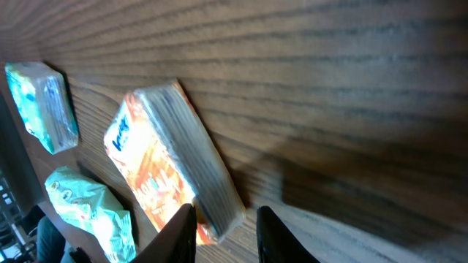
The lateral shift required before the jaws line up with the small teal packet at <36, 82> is 15.6 cm to the left.
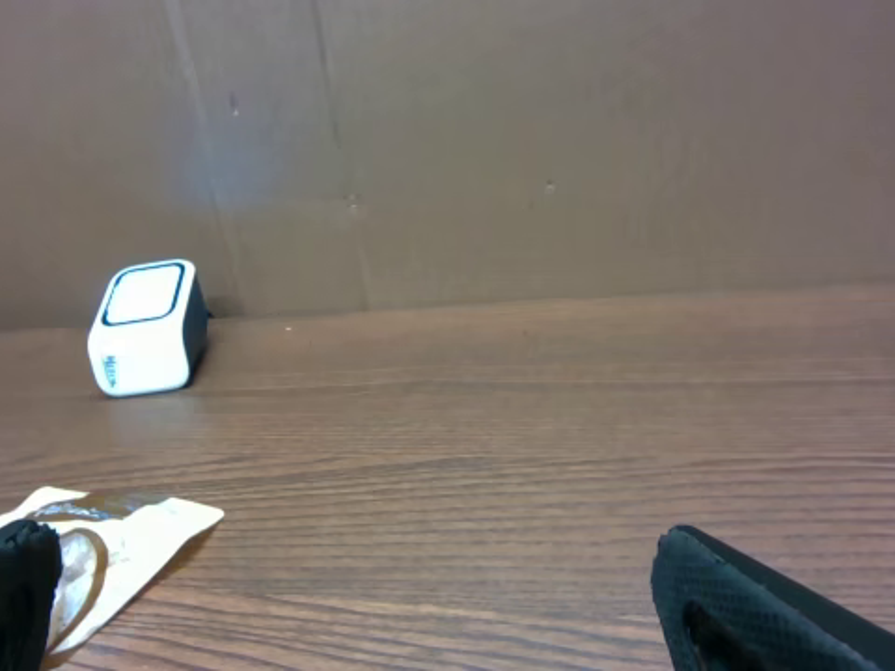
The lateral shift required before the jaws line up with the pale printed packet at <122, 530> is 16.1 cm to the left.
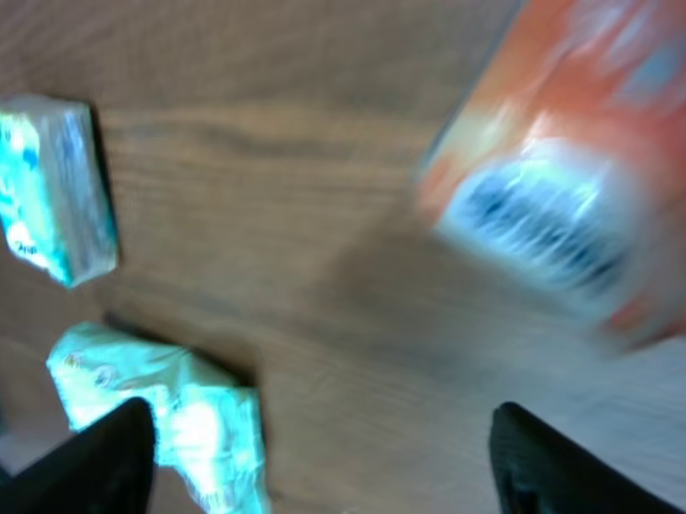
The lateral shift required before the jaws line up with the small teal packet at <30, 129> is 11.3 cm to the left.
